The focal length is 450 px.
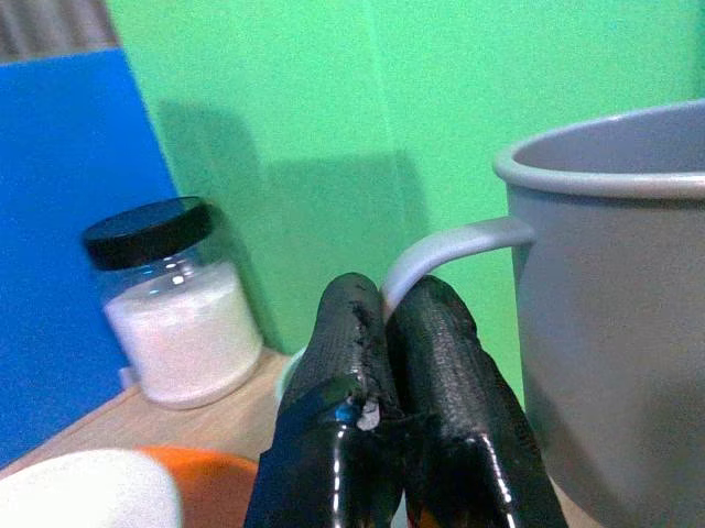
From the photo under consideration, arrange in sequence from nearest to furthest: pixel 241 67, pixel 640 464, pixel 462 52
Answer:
1. pixel 640 464
2. pixel 462 52
3. pixel 241 67

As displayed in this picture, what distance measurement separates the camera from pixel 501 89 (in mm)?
186

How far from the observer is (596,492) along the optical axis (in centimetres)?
9.6

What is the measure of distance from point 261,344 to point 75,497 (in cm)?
18.4

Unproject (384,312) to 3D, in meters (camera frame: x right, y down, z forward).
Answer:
(0.006, 0.010, 0.084)

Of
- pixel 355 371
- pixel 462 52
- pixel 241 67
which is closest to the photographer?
pixel 355 371

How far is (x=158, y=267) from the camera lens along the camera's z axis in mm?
333

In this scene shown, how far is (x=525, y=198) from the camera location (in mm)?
89

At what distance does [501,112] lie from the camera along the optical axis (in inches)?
7.50

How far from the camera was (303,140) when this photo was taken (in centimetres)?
28.1

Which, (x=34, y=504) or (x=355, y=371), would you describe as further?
(x=34, y=504)

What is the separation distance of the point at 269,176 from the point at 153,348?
16.2 centimetres

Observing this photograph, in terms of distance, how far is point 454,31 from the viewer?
0.621 ft

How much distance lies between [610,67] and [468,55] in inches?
2.23

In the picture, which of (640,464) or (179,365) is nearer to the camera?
(640,464)

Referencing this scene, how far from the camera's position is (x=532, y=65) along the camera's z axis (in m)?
0.174

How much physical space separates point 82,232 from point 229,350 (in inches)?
6.35

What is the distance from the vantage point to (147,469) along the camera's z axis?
0.217 metres

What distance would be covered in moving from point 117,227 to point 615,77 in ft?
1.075

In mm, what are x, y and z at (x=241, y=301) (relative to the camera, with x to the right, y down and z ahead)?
(-92, 35, 373)

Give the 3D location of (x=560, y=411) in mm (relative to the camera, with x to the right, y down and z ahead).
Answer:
(46, 33, 98)

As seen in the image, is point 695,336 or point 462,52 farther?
point 462,52

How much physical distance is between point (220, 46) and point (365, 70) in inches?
4.84
